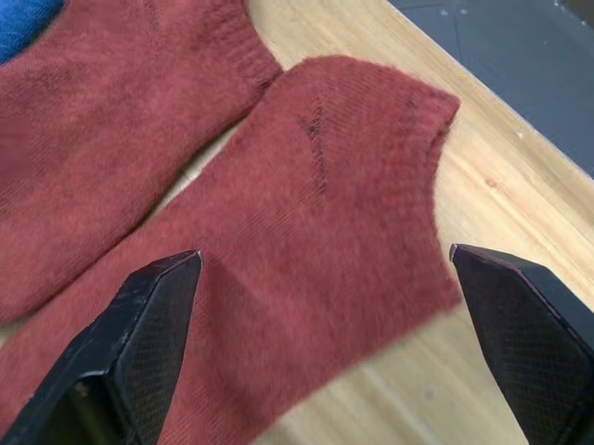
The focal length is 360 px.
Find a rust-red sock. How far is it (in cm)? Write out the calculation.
Position in the image: (308, 217)
Opposite edges: (169, 205), (334, 376)
Size in the image = √((334 - 169)² + (376 - 205)²) = 238 px
Actual size ≈ 7.9 cm
Depth = focal length · actual size / size in the image = 360 · 7.9 / 238 = 11.9 cm
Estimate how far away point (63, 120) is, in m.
0.131
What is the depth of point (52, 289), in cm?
11.9
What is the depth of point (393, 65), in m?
0.135
